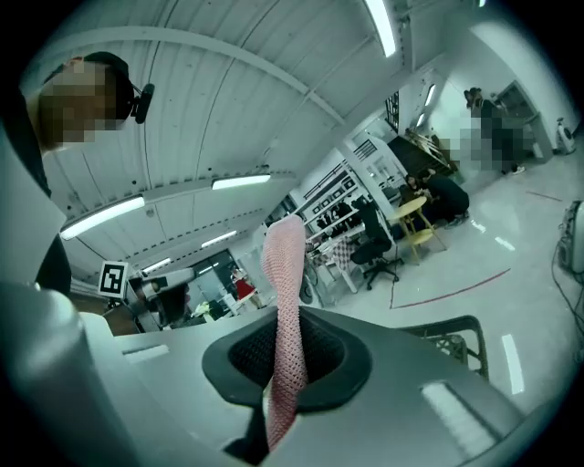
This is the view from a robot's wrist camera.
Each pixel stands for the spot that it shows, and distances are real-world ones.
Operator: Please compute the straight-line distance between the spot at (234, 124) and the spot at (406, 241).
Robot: 3.4 m
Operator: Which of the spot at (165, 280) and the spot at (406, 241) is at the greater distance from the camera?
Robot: the spot at (406, 241)
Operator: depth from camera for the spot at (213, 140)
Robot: 1.5 m
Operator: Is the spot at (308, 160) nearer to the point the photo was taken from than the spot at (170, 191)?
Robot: no
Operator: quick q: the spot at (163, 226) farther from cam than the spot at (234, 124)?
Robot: yes
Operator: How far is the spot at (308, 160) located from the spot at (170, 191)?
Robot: 3.2 m
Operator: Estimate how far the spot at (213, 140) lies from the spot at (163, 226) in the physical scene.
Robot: 2.1 m
